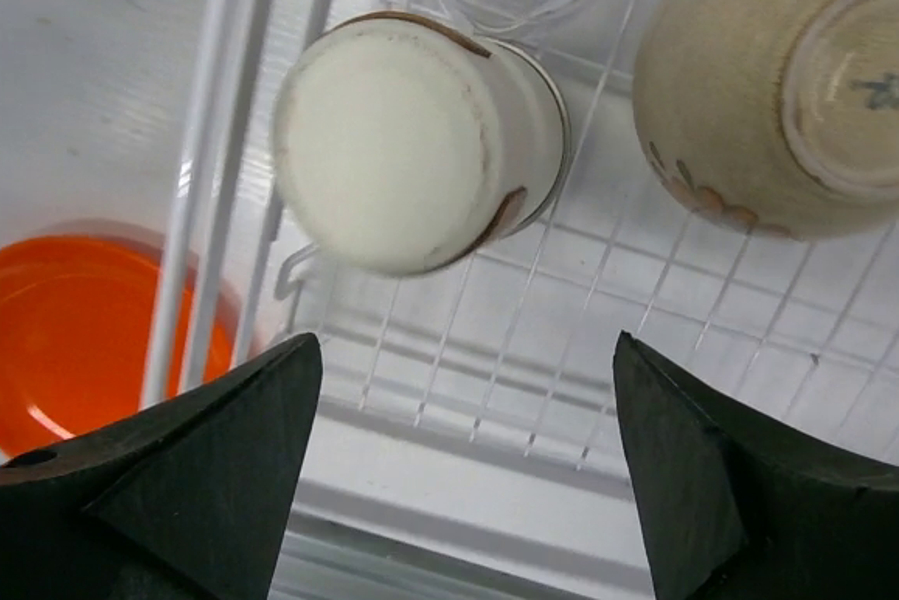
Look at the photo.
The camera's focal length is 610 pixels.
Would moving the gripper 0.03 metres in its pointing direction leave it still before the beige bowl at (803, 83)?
Yes.
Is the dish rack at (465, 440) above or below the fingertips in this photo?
Below.
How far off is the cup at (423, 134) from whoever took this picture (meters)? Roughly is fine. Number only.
0.15
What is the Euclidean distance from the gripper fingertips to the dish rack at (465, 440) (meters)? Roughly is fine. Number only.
0.20
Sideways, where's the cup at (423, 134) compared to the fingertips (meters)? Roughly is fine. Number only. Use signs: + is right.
-0.01
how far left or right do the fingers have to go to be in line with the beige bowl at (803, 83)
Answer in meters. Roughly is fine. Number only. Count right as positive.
+0.09
